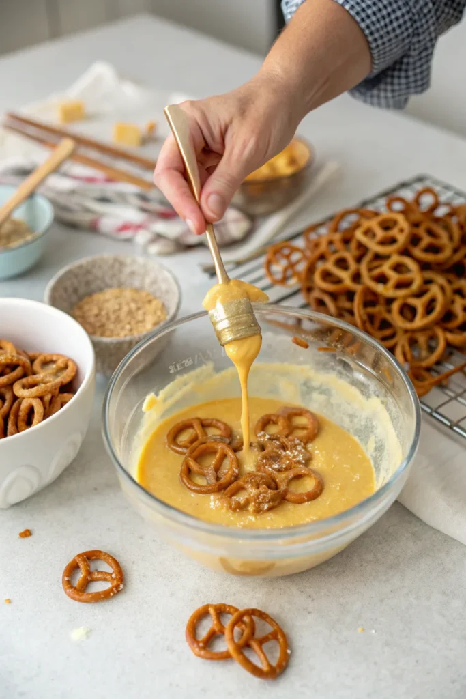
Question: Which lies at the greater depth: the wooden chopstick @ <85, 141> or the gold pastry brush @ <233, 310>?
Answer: the wooden chopstick

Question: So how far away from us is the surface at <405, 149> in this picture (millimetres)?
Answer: 1269 mm

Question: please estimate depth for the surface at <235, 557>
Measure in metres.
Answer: 0.72 m

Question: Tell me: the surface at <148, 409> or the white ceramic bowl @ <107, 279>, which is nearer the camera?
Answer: the surface at <148, 409>

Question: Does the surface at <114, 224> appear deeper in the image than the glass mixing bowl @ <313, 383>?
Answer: yes

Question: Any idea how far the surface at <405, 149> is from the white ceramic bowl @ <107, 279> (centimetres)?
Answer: 44 cm

